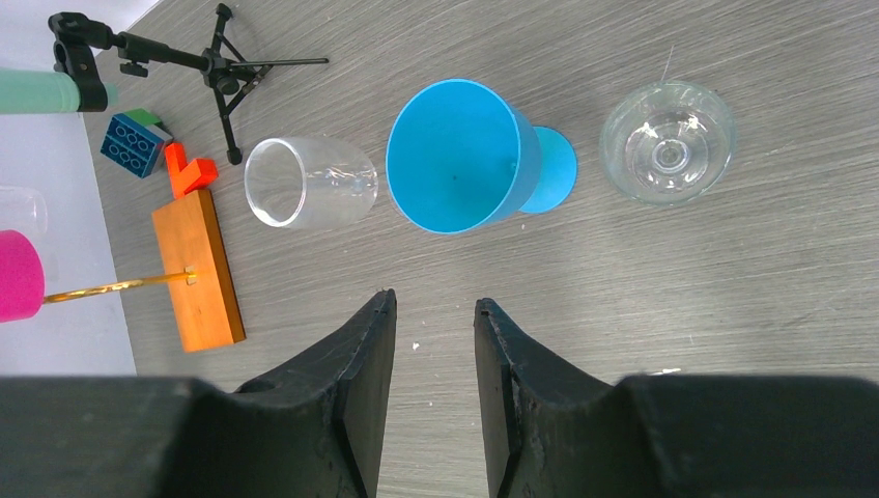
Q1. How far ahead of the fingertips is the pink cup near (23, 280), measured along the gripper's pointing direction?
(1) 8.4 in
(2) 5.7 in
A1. (2)

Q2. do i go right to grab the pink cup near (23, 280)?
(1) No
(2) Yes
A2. (1)

